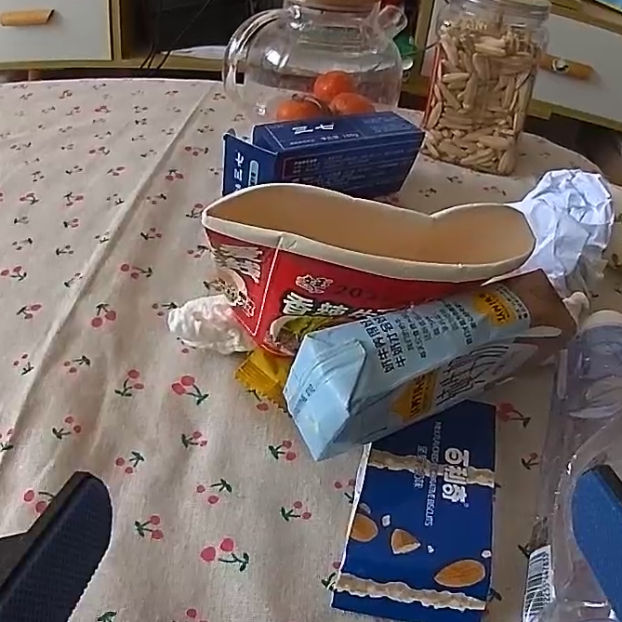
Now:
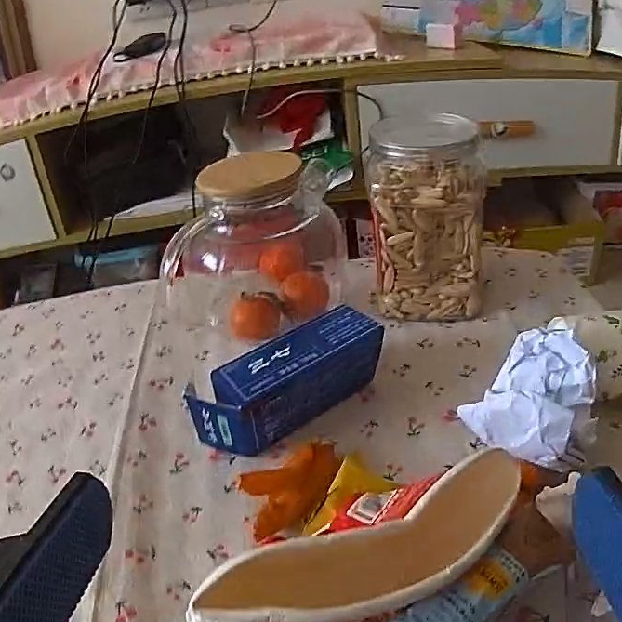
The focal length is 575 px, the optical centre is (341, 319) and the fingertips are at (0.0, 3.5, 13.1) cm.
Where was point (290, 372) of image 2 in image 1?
[330, 140]
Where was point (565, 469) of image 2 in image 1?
[570, 289]
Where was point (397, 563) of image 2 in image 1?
[413, 242]
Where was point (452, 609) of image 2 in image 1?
[453, 317]
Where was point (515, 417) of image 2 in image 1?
[534, 222]
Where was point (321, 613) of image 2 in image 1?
[333, 250]
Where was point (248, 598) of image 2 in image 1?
[262, 215]
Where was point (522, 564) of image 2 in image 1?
[525, 307]
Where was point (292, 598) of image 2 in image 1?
[308, 229]
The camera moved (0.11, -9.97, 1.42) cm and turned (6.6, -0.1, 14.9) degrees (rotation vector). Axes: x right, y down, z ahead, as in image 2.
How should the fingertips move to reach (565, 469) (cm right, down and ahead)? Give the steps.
Same point in image 1: (570, 289)
Lens distortion: too large to triangulate
Depth by eye ≈ 31.4 cm
Right of the camera ≈ 13.3 cm
Down from the camera ≈ 8.9 cm
Offset = (right, down, depth) - fingertips = (13.3, 8.9, 31.4) - (0.0, 3.5, 13.1) = (13.3, 5.4, 18.3) cm
Would the fingertips close on that exact spot? no
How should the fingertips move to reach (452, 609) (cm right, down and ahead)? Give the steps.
Same point in image 1: (453, 317)
Lens distortion: too large to triangulate
Depth by eye ≈ 19.9 cm
Right of the camera ≈ 4.3 cm
Down from the camera ≈ 11.2 cm
Offset = (right, down, depth) - fingertips = (4.3, 11.2, 19.9) - (0.0, 3.5, 13.1) = (4.3, 7.7, 6.8) cm
Would the fingertips close on that exact spot? no
